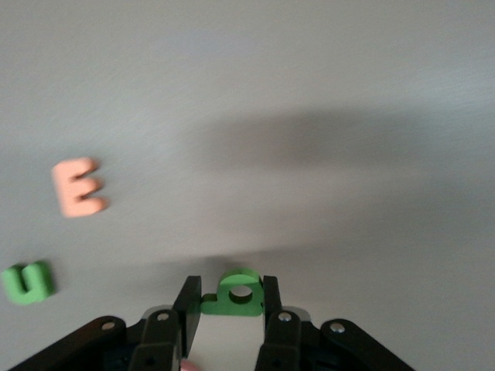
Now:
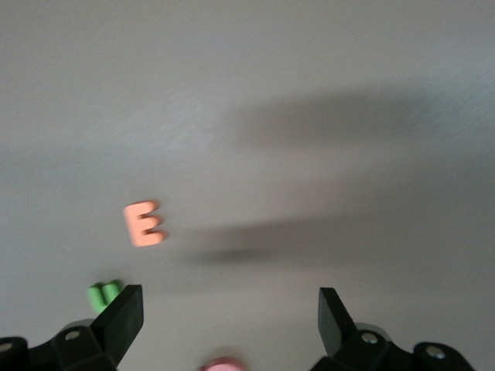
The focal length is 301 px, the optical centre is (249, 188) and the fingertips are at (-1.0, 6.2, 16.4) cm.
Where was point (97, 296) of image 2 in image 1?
[14, 280]
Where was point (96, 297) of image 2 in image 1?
[13, 282]
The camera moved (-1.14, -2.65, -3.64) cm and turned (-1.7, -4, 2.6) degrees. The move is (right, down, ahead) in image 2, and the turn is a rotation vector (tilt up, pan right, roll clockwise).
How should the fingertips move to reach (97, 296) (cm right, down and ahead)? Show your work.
In image 1: (14, 280)
Lens distortion: small
With the camera's turn undone = (14, 280) rotated by (1.7, 4, -2.6) degrees = (52, 276)
Disparity in x = 52 - 97 = -45 px
Pixels from centre = 52 - 249 = -197 px
Depth = (focal length * move right - pixels from centre * move ahead) / disparity = (301 * (-1.14) - (-197) * (-3.64)) / (-45) = (-343.14 - 717.08) / (-45) = -1060.22 / (-45) = 23.6 cm
Right of the camera ~ -12.1 cm
Down from the camera ~ 8.5 cm
Offset = (right, down, depth) - fingertips = (-12.1, 8.5, 23.6) - (-1.0, 6.2, 16.4) = (-11.1, 2.3, 7.2) cm
If I closed now, would that point be between the fingertips? no
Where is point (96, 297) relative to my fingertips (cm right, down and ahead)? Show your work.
In image 1: (13, 282)
Lens distortion: small
With the camera's turn undone = (13, 282) rotated by (1.7, 4, -2.6) degrees = (51, 277)
Disparity in x = 51 - 96 = -45 px
Pixels from centre = 51 - 249 = -198 px
Depth = (focal length * move right - pixels from centre * move ahead) / disparity = (301 * (-1.14) - (-198) * (-3.64)) / (-45) = (-343.14 - 720.72) / (-45) = -1063.86 / (-45) = 23.6 cm
Right of the camera ~ -12.2 cm
Down from the camera ~ 8.7 cm
Offset = (right, down, depth) - fingertips = (-12.2, 8.7, 23.6) - (-1.0, 6.2, 16.4) = (-11.2, 2.5, 7.2) cm
If I closed now, would that point be between the fingertips? no
